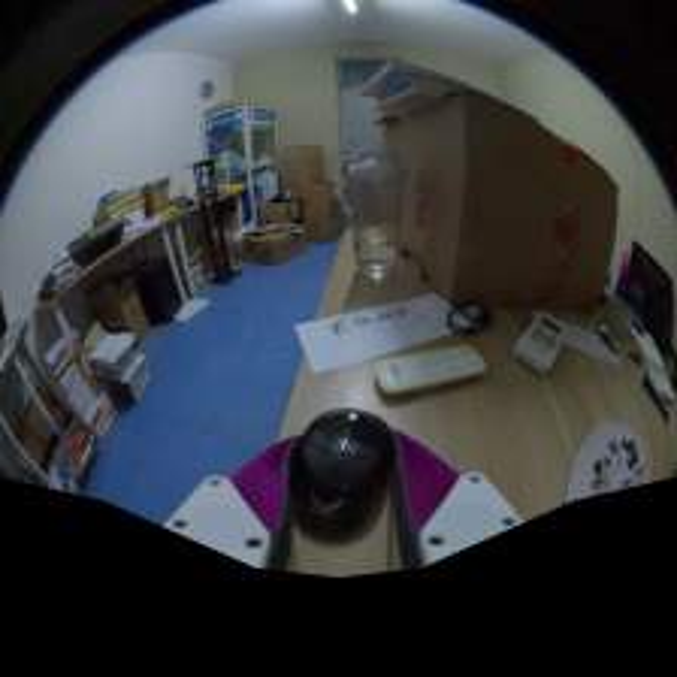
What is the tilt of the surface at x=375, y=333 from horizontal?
1 deg.

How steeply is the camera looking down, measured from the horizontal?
38 deg.

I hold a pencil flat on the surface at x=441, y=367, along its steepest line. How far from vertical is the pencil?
87 deg.

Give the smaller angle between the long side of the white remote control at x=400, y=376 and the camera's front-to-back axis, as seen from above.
82 deg.

